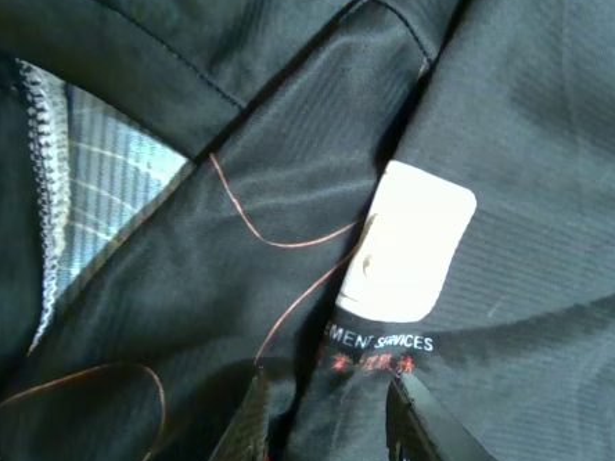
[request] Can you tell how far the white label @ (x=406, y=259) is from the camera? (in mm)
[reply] 130
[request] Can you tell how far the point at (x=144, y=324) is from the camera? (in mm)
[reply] 111
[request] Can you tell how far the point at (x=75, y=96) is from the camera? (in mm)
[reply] 99
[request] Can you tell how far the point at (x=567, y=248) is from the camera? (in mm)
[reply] 146
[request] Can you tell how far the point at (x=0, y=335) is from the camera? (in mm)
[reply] 103
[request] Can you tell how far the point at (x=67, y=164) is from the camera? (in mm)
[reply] 102
